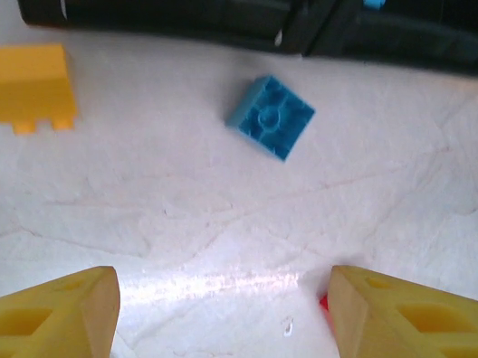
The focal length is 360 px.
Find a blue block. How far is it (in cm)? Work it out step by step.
Position in the image: (271, 116)
Edges: (255, 140), (289, 89)
Span in pixels = √((289 - 255)² + (140 - 89)²) = 61 px
Actual span ≈ 3.1 cm
Distance from the camera = focal length × actual span / span in pixels = 360 × 3.1 / 61 = 18.3 cm
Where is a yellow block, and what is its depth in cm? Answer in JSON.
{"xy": [24, 87], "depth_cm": 13.6}
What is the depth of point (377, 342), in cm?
6.6
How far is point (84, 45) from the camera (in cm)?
16.8
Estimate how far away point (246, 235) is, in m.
0.203
